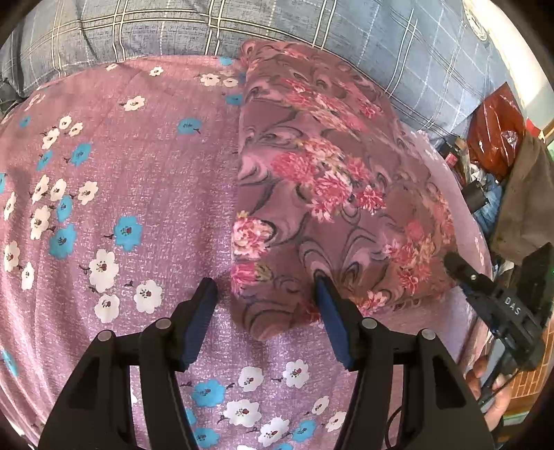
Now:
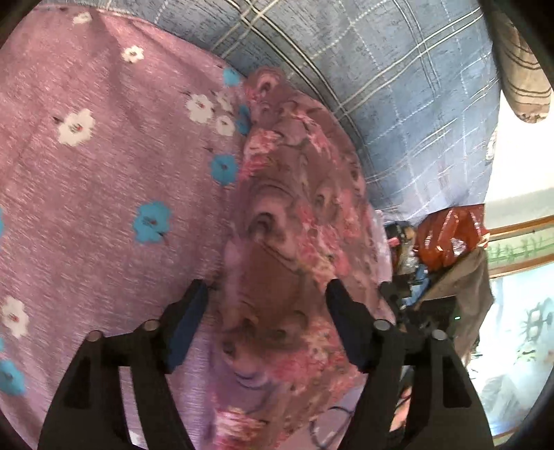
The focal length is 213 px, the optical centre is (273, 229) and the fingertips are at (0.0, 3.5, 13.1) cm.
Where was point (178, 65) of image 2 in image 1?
[187, 66]
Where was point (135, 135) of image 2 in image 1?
[171, 97]
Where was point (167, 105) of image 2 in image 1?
[187, 84]
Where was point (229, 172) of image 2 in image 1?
[240, 100]
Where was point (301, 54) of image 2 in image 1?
[260, 26]
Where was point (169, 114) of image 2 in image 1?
[189, 87]
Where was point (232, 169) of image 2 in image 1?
[241, 99]
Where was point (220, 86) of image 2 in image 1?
[221, 68]
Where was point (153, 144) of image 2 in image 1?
[183, 99]
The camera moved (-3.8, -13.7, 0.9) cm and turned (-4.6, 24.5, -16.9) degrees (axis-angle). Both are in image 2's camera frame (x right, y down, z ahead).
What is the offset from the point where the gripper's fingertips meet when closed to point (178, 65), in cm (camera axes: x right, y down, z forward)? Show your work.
Match in image 1: (187, 66)
Lens distortion: too large to triangulate
Estimated depth ≈ 12.9 cm
Right of the camera ≈ -8.1 cm
Down from the camera ≈ -14.1 cm
From the fingertips = (right, down, depth) - fingertips = (-8.1, -14.1, 12.9) - (0.0, 3.5, 13.1) = (-8.1, -17.6, -0.2) cm
Would the fingertips close on that exact spot? no
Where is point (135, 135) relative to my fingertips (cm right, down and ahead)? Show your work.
Match in image 1: (171, 97)
Lens distortion: too large to triangulate
Estimated depth ≈ 11.3 cm
Right of the camera ≈ -9.5 cm
Down from the camera ≈ -6.5 cm
From the fingertips = (right, down, depth) - fingertips = (-9.5, -6.5, 11.3) - (0.0, 3.5, 13.1) = (-9.5, -10.0, -1.8) cm
Would the fingertips close on that exact spot? no
